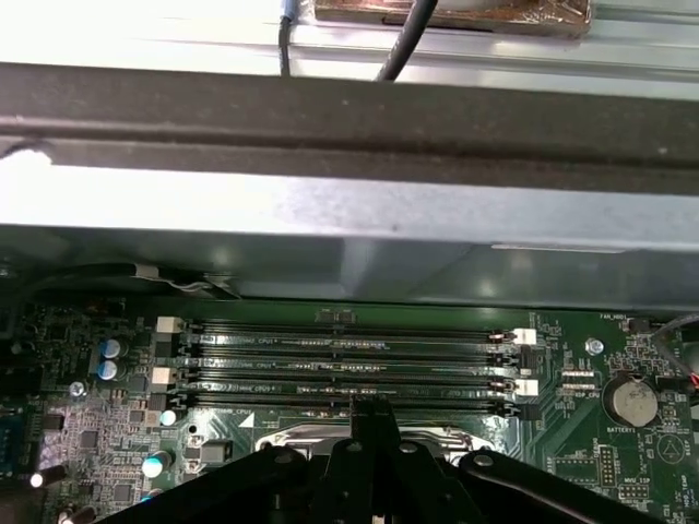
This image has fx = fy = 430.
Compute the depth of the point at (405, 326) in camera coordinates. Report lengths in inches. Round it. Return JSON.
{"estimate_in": 8}
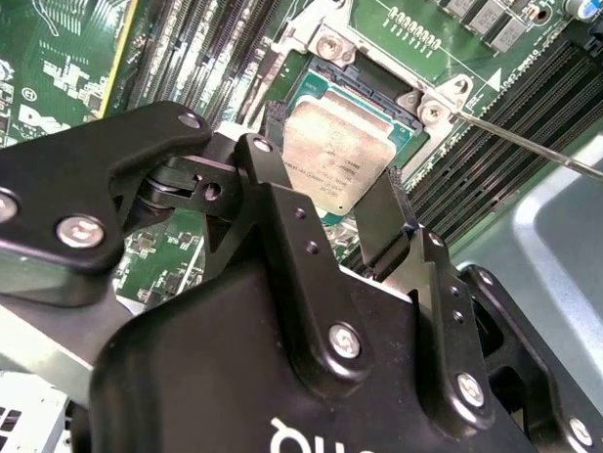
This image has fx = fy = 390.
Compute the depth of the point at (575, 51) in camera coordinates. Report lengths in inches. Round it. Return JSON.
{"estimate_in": 5}
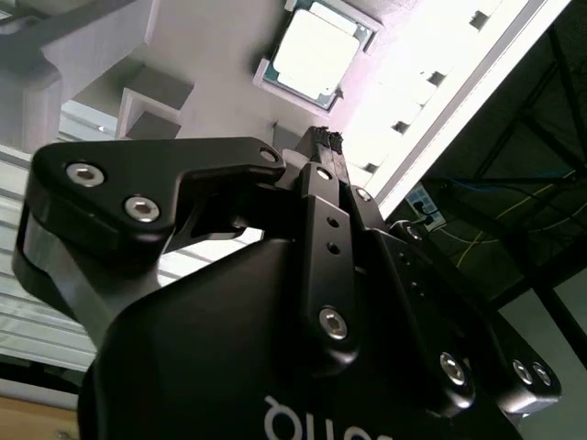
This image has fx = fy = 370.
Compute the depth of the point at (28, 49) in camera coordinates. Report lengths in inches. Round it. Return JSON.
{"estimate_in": 4}
